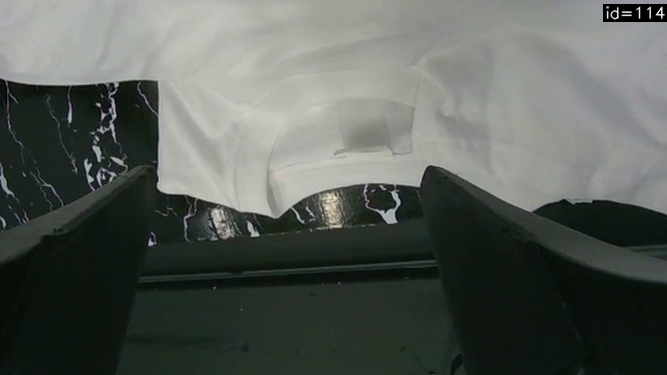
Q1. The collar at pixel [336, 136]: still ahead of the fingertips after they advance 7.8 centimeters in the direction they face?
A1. Yes

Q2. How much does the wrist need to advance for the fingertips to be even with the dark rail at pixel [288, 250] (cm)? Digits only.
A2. 6.8

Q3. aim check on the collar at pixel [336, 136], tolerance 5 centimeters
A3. No

